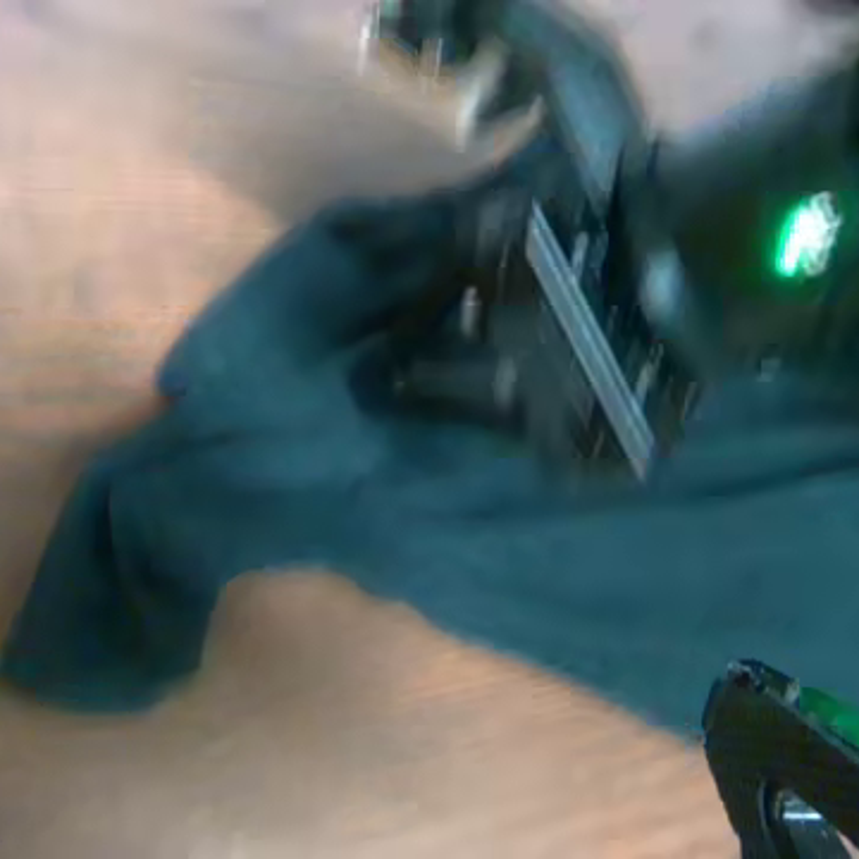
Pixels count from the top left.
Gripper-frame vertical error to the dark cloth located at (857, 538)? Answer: In the tool frame, the vertical correction needed to align with the dark cloth located at (857, 538) is 12.1 cm down.
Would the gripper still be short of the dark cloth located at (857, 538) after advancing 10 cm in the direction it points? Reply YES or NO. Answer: YES
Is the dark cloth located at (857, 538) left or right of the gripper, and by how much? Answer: The horizontal offset in the image from the tool tip to the dark cloth located at (857, 538) is 22.7 cm right.
